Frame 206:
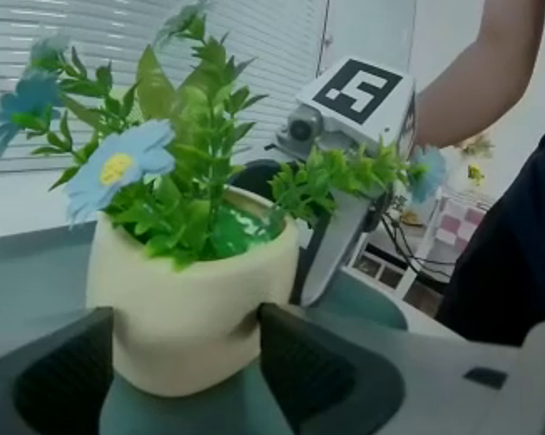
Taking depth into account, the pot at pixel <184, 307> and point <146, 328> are 19 mm apart.
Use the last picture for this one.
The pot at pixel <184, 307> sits 83 mm from the camera.
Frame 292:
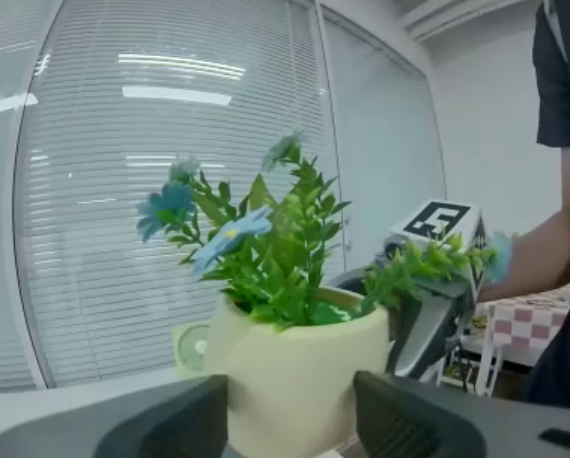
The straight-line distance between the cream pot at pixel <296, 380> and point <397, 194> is 972 mm.
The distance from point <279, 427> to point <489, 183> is 1461 mm.
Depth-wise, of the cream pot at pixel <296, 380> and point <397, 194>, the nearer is the cream pot at pixel <296, 380>.
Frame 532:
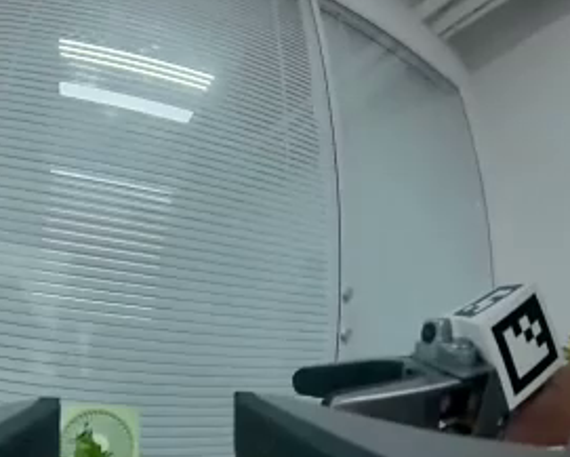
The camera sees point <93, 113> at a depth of 524 mm.
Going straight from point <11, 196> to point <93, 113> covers 236 mm.
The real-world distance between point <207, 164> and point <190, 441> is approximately 538 mm.
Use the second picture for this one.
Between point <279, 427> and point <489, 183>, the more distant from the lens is point <489, 183>.
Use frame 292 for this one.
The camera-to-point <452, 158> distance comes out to 1109 mm.
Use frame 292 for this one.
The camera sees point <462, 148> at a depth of 1071 mm.
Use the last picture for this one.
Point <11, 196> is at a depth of 405 mm.
